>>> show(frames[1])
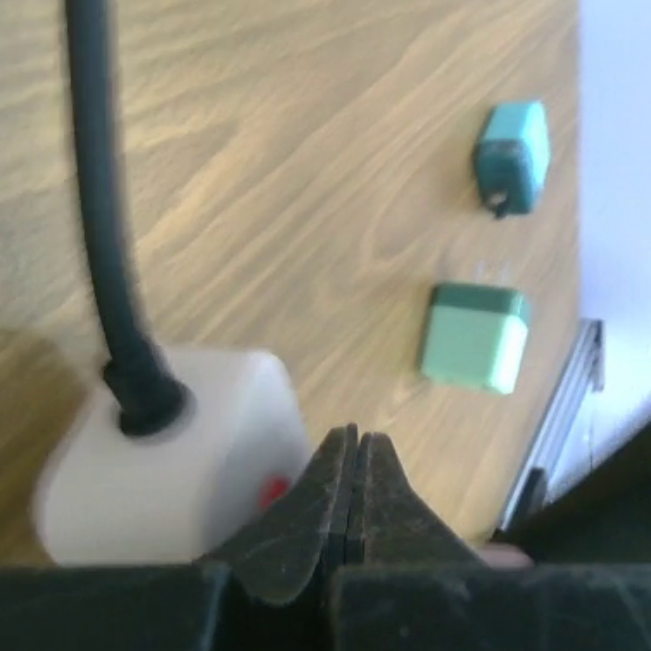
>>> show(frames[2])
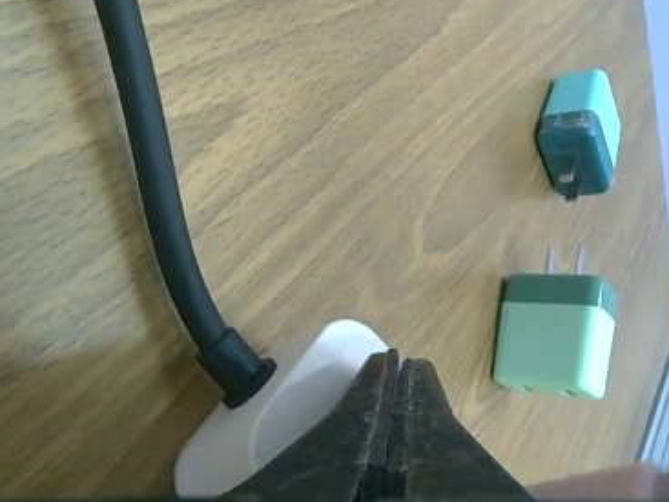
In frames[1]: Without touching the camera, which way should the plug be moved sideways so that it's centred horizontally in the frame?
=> Right
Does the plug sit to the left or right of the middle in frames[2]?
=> Right
